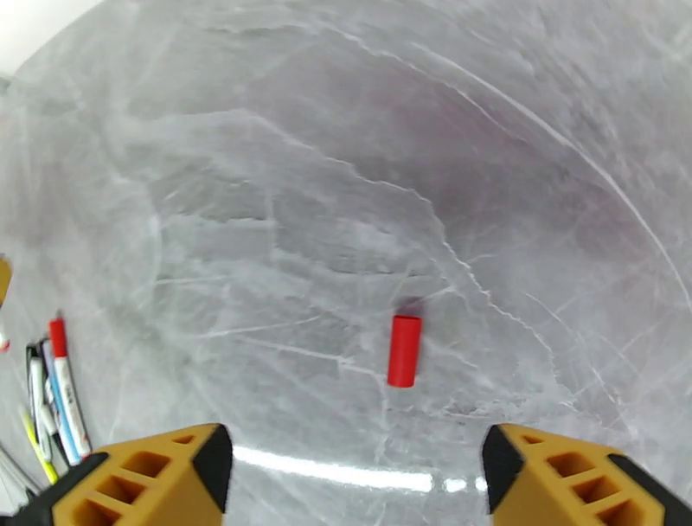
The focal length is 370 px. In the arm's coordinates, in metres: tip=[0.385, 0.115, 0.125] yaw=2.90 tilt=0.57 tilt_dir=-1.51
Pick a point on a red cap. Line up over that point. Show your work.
Red cap: pixel (403, 350)
Going straight down, the gripper lands at: (395, 368)
Error right in the picture ≈ 0.004 m
Error up in the picture ≈ 0.010 m
Picture right, in the arm's axes = (cos(yaw), sin(yaw)) = (cos(2.90), sin(2.90)) = (-0.971, 0.239)
Picture up, in the arm's axes = (-sin(yaw), cos(yaw)) = (-0.239, -0.971)
Move = error right * picture right + error up * picture up = 0.004 * (-0.971, 0.239) + 0.010 * (-0.239, -0.971) = (-0.006, -0.009) m
New position = tip + move = (0.385, 0.115) + (-0.006, -0.009) = (0.379, 0.106) m
Distance to move = sqrt((-0.006)^2 + (-0.009)^2) = 0.011 m
Lined up to begin with (within 0.02 m)? 0.011 < 0.02, so yes
